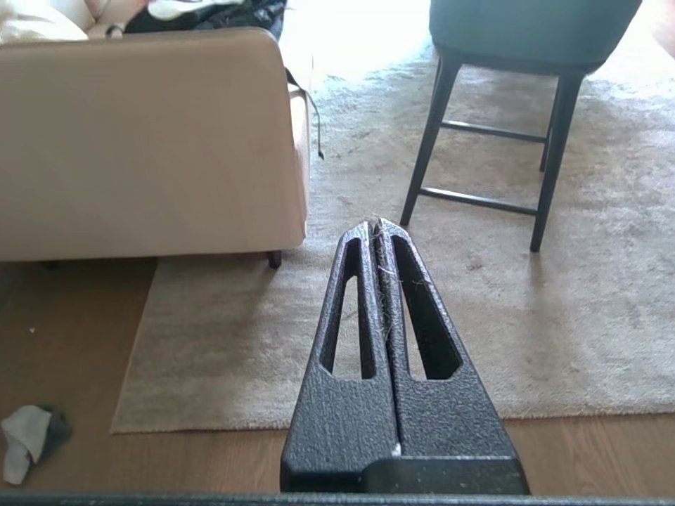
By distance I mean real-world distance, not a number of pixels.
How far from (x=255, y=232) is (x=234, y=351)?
0.293 metres

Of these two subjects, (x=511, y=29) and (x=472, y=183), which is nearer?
(x=511, y=29)

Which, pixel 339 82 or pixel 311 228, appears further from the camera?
pixel 339 82

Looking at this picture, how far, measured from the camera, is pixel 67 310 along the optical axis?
47.12 inches

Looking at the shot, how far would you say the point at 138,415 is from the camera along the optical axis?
1.003m

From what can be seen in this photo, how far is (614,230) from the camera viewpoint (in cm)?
130.1

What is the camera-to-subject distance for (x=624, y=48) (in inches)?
77.18

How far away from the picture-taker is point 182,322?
3.791ft

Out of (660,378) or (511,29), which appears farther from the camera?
(660,378)

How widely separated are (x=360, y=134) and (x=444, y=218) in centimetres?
49.0

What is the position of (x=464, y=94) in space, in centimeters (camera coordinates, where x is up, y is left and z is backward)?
(62.3, -49.7, -177.9)

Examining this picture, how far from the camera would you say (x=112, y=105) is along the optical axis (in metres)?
0.799

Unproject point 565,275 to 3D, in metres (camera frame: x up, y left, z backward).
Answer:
(-0.060, -0.609, -1.205)

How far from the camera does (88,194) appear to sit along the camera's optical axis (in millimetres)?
956

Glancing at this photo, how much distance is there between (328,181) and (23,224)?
2.744 ft

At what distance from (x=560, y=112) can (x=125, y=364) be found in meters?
1.174

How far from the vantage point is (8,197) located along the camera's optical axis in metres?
0.953

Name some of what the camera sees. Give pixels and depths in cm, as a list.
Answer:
- floor (55, 330): 116.0 cm
